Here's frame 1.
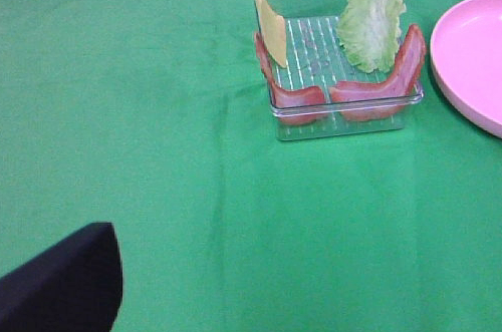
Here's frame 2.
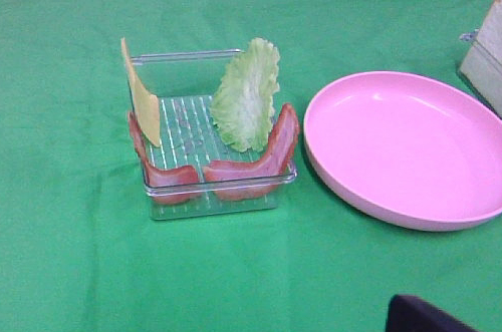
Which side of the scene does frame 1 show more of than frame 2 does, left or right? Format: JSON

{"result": "left"}

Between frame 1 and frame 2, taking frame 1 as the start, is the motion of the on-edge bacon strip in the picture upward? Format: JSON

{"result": "no"}

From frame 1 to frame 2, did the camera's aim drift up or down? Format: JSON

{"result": "up"}

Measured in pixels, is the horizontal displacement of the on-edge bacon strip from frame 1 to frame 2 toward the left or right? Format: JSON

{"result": "left"}

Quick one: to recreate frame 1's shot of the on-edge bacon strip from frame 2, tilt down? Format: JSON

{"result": "yes"}

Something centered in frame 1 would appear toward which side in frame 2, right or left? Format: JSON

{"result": "left"}

